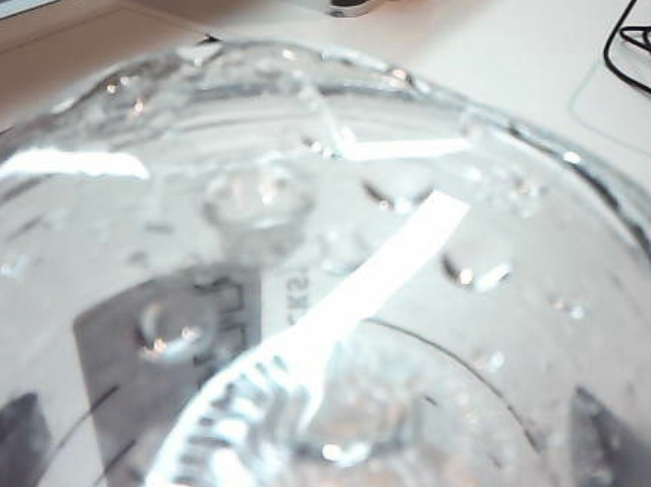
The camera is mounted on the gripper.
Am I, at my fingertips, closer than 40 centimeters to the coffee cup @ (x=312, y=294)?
Yes
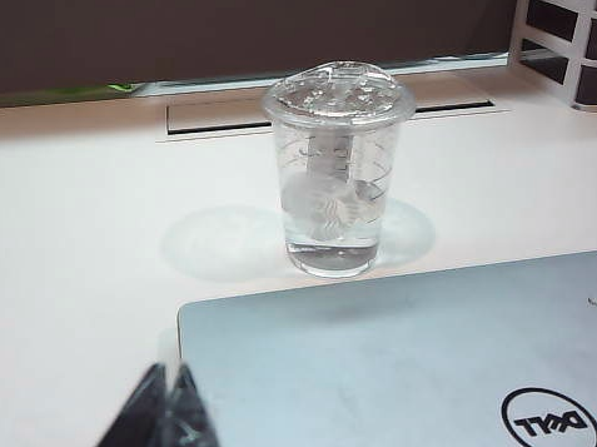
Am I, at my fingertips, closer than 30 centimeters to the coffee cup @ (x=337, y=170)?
Yes
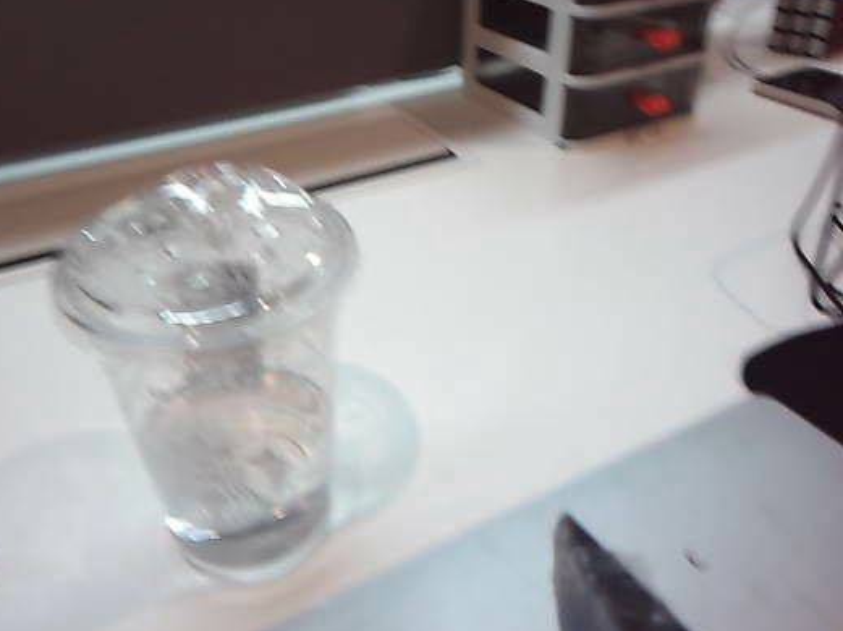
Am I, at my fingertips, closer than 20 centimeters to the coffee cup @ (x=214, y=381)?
Yes
